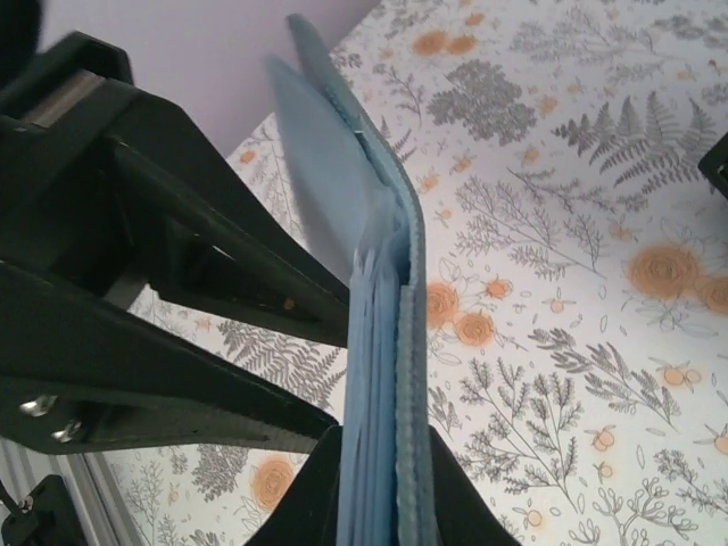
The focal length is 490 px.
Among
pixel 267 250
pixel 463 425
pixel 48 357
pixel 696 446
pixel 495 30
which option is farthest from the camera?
pixel 495 30

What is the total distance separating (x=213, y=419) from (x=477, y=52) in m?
0.513

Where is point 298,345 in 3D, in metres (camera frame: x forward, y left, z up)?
(0.445, 0.059, -0.066)

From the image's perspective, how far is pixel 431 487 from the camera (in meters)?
0.066

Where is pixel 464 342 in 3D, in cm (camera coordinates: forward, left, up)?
(38.3, -8.0, -5.5)

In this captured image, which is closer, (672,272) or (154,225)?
(154,225)

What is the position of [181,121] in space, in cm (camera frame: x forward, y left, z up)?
(11.9, 4.4, 3.7)

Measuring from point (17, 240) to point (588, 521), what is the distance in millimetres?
331

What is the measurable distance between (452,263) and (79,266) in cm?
32.8

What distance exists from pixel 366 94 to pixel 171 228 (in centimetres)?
47.5

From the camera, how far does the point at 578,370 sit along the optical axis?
1.114 feet

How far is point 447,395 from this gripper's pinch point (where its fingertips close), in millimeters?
287

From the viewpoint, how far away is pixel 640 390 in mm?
318

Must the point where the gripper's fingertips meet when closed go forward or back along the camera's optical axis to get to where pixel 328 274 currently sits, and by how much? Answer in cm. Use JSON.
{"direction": "forward", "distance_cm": 3.2}

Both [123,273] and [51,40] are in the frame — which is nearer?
[123,273]

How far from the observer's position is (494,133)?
462 mm

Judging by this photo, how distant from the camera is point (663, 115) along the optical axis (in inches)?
15.74

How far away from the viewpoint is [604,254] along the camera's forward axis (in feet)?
1.209

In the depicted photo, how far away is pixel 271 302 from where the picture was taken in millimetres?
142

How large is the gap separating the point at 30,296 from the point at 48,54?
66 mm

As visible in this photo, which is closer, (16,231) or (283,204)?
(16,231)

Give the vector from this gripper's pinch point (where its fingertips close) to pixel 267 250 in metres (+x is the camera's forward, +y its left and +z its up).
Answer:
(0.025, 0.028, 0.040)

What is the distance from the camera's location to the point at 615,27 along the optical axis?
0.460 m

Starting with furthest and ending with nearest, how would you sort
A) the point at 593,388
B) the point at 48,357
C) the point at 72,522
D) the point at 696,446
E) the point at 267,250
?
the point at 72,522
the point at 593,388
the point at 696,446
the point at 267,250
the point at 48,357

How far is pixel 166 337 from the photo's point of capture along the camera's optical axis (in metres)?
0.100

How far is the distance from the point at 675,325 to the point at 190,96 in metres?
0.546

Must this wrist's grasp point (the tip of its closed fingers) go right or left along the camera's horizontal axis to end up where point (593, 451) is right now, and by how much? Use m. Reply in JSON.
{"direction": "right", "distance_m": 0.146}
